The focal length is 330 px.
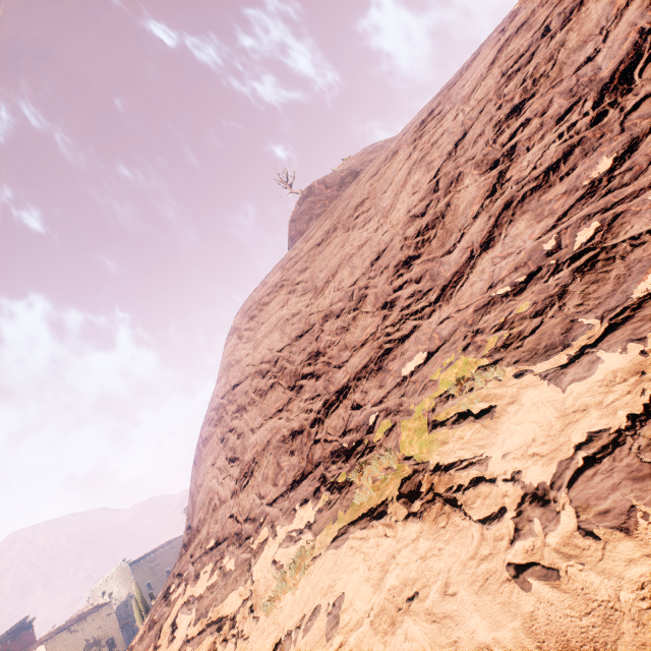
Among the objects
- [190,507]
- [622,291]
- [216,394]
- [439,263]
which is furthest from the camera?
[216,394]

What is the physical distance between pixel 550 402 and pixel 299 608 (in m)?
2.70

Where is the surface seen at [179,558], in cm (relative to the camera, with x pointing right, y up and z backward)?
(-386, -617, -861)

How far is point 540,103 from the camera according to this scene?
5043mm

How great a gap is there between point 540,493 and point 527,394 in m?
0.81

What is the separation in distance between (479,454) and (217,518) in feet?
23.9

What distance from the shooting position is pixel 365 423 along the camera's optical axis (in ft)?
15.4

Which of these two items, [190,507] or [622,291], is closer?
[622,291]

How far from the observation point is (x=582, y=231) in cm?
317

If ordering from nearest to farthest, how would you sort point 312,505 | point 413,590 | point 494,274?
point 413,590
point 494,274
point 312,505

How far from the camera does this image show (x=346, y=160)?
97.3 ft

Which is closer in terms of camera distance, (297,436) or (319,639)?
(319,639)

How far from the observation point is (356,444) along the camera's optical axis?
458cm

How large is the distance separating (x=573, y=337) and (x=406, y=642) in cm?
220

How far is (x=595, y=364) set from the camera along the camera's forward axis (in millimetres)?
2012

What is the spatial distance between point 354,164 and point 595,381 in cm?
2856

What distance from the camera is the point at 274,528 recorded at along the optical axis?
17.0 ft

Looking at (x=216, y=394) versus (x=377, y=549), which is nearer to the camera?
(x=377, y=549)

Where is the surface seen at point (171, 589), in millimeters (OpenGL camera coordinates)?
(-3418, -5854, -7219)

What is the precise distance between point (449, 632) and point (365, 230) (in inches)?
344

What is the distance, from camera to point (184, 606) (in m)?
5.72

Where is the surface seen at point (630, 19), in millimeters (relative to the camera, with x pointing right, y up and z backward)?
(3872, 3885, -4137)

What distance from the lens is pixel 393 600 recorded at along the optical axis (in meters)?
2.01
